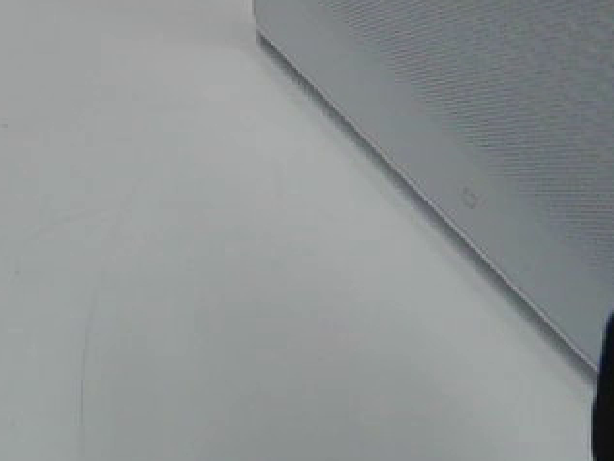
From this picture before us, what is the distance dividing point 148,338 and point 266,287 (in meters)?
0.056

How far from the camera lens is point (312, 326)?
0.400m

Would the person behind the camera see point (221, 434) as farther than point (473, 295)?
No

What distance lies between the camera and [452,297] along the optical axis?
413 mm

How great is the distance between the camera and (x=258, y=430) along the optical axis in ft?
1.207

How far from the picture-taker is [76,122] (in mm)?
472

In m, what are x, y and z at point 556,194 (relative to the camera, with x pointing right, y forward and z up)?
(0.093, 0.368, 0.014)

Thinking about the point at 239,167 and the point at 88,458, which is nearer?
the point at 88,458

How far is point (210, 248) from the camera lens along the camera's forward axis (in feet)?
1.389

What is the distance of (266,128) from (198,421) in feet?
0.540

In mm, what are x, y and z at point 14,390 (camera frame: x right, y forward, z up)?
(-115, 372, -63)

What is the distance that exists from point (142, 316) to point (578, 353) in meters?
0.177

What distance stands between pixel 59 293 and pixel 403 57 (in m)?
0.180

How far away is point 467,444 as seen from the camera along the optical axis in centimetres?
37.0

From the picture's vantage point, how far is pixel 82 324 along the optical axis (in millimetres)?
394

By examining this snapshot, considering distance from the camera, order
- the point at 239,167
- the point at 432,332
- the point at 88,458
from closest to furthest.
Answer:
the point at 88,458 → the point at 432,332 → the point at 239,167

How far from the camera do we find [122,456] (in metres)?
0.357

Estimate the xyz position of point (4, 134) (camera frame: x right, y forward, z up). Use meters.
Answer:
(-0.150, 0.464, 0.048)

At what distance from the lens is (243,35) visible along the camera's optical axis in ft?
1.708

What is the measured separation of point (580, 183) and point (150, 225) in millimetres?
186

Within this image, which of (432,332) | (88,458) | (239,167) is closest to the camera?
(88,458)

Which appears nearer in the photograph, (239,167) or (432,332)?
(432,332)

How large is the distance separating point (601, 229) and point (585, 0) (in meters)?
0.084
